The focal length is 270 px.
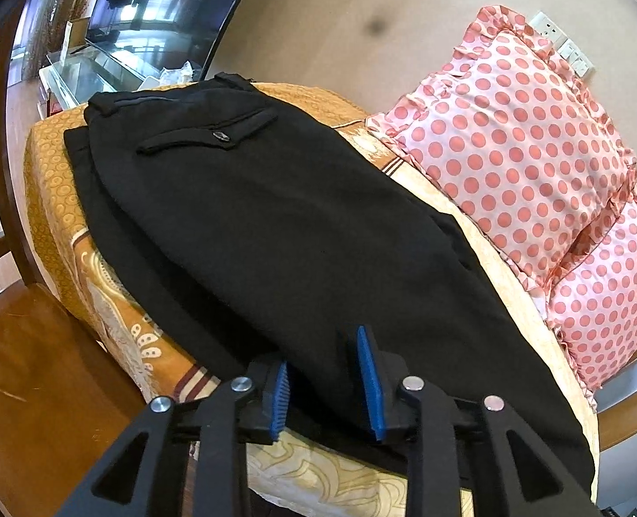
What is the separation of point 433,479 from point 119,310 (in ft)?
0.432

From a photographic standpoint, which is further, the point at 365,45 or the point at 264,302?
the point at 365,45

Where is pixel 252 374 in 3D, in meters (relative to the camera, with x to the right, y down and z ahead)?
(-0.023, 0.039, 0.085)

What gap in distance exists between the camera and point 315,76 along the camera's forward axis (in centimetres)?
58.1

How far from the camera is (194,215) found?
0.118 metres

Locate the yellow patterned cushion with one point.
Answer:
(55, 165)

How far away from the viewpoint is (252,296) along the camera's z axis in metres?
0.106

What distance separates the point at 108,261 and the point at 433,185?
18.83 inches

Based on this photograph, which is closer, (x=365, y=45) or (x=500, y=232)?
(x=500, y=232)

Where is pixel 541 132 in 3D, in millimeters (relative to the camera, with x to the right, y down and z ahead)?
(407, -239, 331)

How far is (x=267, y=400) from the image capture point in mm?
72

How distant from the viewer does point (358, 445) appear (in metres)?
0.105

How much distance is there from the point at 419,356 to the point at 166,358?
12.9cm

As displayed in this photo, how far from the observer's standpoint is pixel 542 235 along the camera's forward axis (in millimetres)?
384

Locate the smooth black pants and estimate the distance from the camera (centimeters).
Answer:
[285,226], 14.1 centimeters

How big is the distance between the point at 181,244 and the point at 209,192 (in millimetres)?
38

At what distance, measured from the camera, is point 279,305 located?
10.9cm

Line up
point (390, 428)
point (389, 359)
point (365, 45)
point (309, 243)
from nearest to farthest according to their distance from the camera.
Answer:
point (390, 428) → point (389, 359) → point (309, 243) → point (365, 45)

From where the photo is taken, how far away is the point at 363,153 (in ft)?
1.178
